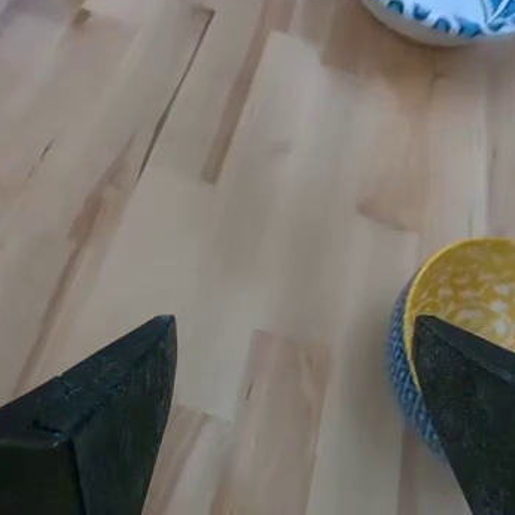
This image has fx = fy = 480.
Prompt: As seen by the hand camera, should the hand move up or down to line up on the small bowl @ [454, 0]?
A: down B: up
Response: B

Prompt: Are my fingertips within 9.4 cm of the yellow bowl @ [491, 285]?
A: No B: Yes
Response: A

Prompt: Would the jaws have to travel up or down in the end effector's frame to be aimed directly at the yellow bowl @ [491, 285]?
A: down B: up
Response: A

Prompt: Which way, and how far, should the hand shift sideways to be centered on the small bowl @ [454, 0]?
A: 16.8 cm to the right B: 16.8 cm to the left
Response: A

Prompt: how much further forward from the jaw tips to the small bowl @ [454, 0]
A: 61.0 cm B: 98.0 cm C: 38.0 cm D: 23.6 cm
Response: C

